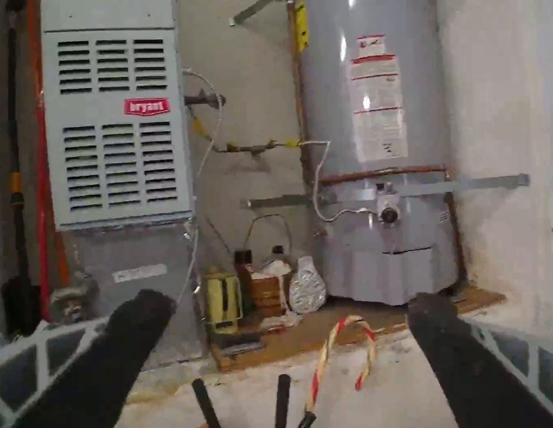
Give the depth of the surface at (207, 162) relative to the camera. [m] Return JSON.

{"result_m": 1.79}

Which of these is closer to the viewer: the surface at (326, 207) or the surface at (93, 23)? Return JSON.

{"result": "surface at (93, 23)"}

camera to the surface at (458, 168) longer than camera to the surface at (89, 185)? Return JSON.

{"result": true}

